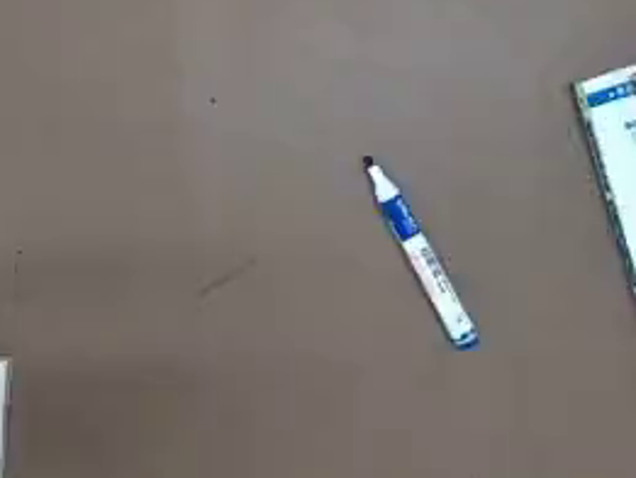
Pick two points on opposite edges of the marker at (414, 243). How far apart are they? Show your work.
Actual span ≈ 13.8 cm
Edge pixels: (368, 156), (470, 348)
Span in the image = sqrt((470 - 368)^2 + (348 - 156)^2) = 217 px
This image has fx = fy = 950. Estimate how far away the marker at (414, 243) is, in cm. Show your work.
Depth = focal length * actual span / span in the image = 950 * 13.8 / 217 = 60.4 cm
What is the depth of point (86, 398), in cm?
60.2
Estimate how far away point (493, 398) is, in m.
0.61
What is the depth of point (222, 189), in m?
0.60
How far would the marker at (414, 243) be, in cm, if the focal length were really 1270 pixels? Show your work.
Depth = focal length * actual span / span in the image = 1270 * 13.8 / 217 = 80.8 cm
